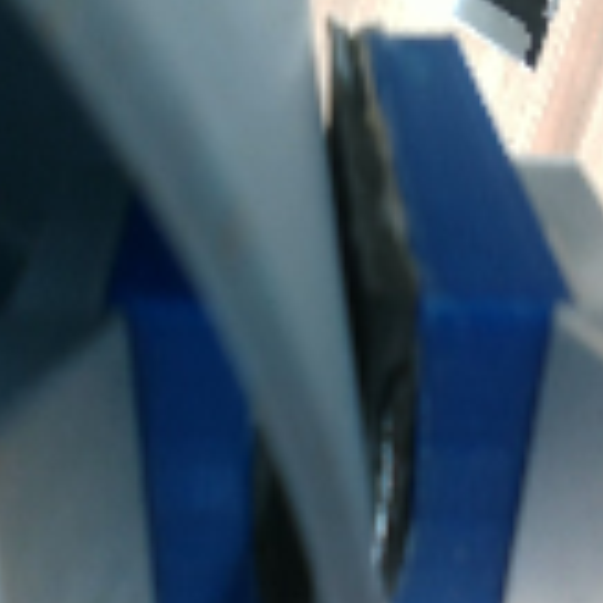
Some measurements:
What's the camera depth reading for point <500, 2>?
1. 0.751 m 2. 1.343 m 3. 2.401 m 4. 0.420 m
4
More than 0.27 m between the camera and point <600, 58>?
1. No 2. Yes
2
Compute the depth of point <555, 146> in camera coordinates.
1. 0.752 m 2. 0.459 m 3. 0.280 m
2
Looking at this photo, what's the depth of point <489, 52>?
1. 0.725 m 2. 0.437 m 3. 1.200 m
2
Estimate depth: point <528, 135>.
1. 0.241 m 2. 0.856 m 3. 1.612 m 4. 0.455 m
4
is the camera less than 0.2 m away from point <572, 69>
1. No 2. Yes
1
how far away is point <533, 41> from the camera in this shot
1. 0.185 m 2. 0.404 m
2
